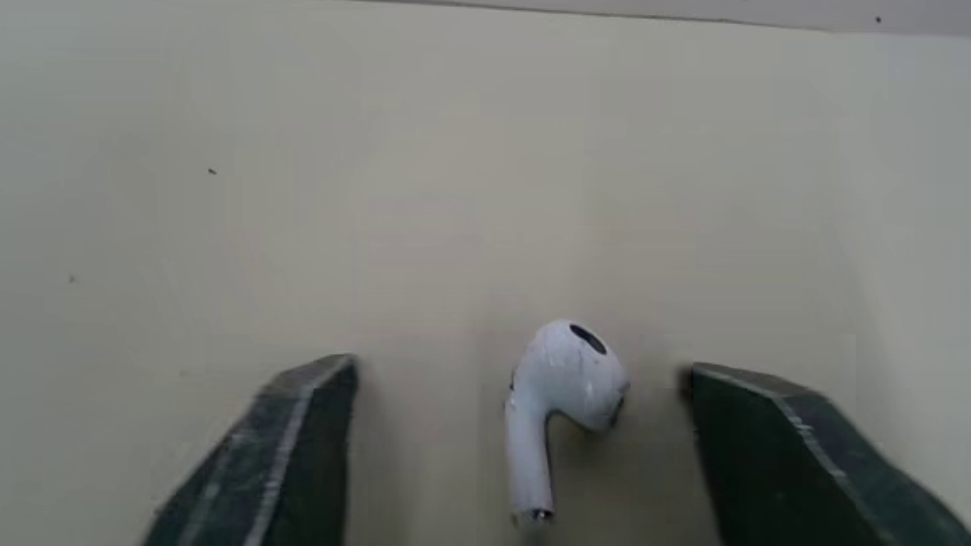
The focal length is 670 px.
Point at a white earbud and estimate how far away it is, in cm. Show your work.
Position in the image: (565, 368)
Edges: (508, 482), (599, 339)
Apparent size = sqrt((599 - 508)^2 + (482 - 339)^2) = 169 px
Actual size: about 2.4 cm
Depth = focal length * actual size / apparent size = 670 * 2.4 / 169 = 9.5 cm
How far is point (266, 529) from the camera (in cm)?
6.1
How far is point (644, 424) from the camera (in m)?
0.103
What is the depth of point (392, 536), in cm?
9.5
